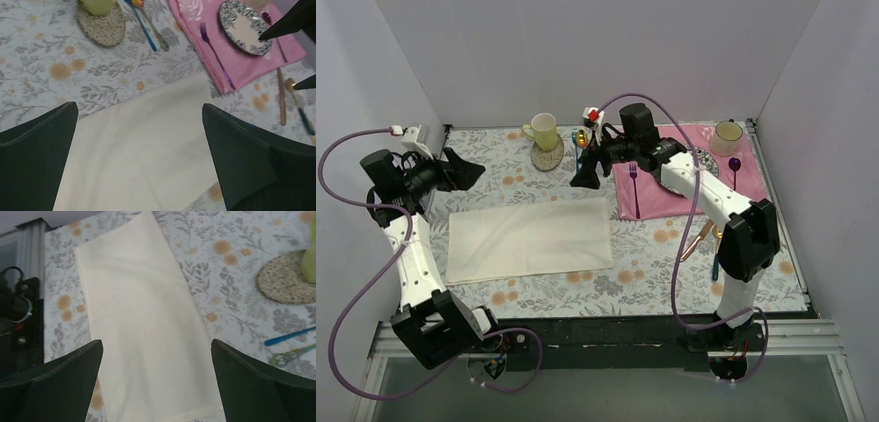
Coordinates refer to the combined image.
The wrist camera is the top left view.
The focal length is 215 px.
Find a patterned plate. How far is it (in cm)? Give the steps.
Location: (245, 27)
Endpoints: (220, 5), (268, 51)
Size in the image = sqrt((268 - 220)^2 + (51 - 5)^2) = 66 px
Actual size ≈ 21.8 cm
Distance from the camera = focal length * actual size / size in the image = 215 * 21.8 / 66 = 71.0 cm
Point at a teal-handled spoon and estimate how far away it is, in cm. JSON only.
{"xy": [300, 111], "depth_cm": 65.9}
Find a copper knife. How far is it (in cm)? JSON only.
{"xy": [282, 99], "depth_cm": 65.0}
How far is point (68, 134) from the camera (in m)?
0.132
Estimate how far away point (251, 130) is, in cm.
9.3
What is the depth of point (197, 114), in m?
0.512
